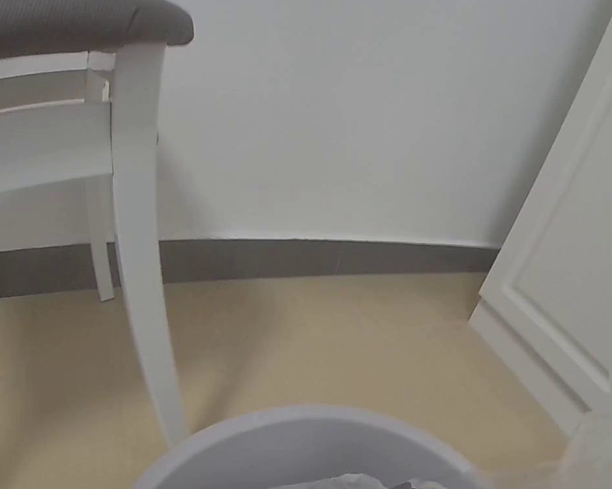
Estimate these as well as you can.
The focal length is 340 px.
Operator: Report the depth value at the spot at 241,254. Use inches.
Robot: I'd estimate 27.6 in.
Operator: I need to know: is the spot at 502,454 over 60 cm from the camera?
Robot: nope
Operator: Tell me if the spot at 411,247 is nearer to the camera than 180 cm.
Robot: yep
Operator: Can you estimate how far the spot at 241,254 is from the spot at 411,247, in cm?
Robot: Around 41.3 cm, point to point.
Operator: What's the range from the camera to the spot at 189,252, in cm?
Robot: Roughly 66.4 cm.
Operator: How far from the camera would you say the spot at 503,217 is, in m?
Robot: Roughly 0.865 m.
